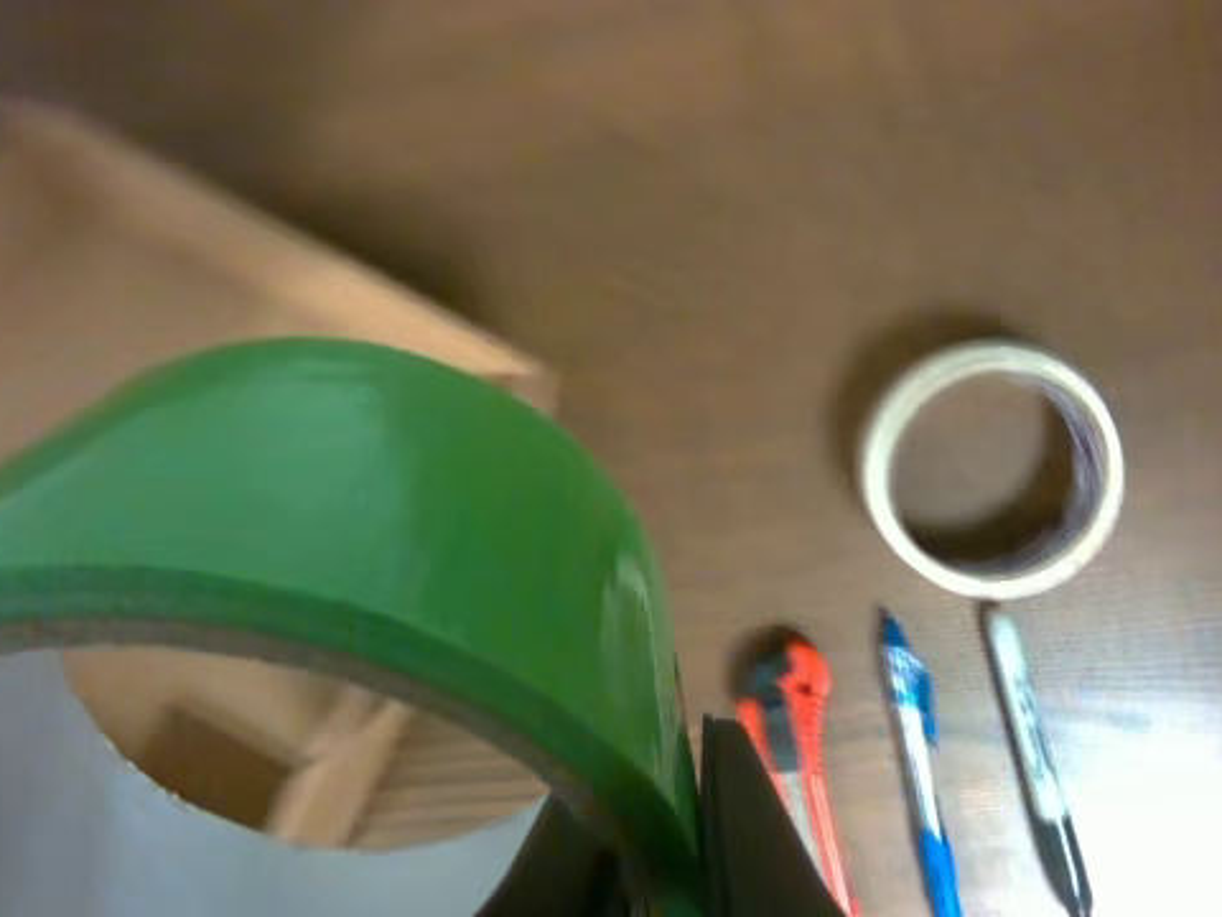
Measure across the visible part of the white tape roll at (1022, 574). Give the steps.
Real size: about 9.4 cm
Edges: (902, 378), (1086, 561)
Size in pixels = sqrt((1086 - 902)^2 + (561 - 378)^2) = 260 px
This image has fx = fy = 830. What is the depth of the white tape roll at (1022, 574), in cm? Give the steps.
Depth = focal length * real size / size in pixels = 830 * 9.4 / 260 = 30.0 cm
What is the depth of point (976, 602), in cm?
32.8
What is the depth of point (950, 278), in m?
0.32
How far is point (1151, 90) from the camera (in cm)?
30.2
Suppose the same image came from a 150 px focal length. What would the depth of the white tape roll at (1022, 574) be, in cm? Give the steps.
Depth = focal length * real size / size in pixels = 150 * 9.4 / 260 = 5.4 cm
